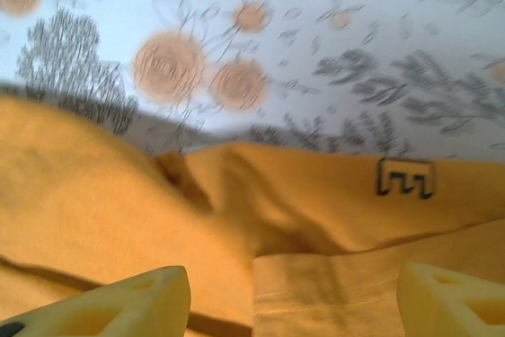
[request] distance left right from fingers to the small black logo at x=406, y=178?
[reply] right: 5.2 cm
[request] Determine if the end effector, advanced 3.5 cm along its pointing direction, would still be short of the small black logo at x=406, y=178.
[reply] yes
